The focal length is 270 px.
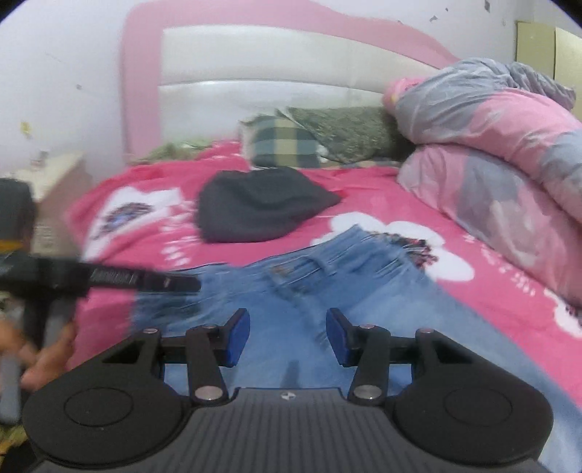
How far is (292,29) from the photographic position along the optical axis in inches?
25.96

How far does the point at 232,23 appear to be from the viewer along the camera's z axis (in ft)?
1.955

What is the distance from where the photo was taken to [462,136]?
18.24 inches

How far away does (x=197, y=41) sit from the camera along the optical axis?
1.939 feet

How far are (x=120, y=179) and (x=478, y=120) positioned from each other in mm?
779

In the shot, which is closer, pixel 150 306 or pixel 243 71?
pixel 150 306

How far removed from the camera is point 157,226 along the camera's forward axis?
390 millimetres

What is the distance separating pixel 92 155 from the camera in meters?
0.691

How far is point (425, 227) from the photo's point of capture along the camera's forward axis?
472mm

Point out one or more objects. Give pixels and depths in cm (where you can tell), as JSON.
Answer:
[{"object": "dark garment", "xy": [261, 203], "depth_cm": 43.8}, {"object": "bedside cabinet", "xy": [58, 181]}]

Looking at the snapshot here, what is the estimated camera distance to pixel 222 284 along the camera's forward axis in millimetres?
294

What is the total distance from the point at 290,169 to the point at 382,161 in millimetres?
315

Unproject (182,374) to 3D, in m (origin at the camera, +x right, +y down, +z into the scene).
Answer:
(-0.094, 0.110, 0.209)

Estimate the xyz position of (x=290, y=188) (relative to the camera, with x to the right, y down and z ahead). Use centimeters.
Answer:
(0.3, -10.8, 47.5)

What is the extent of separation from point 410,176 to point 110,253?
0.649 meters

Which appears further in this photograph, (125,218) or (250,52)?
(250,52)

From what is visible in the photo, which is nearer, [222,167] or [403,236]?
[403,236]

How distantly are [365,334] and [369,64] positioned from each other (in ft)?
3.362
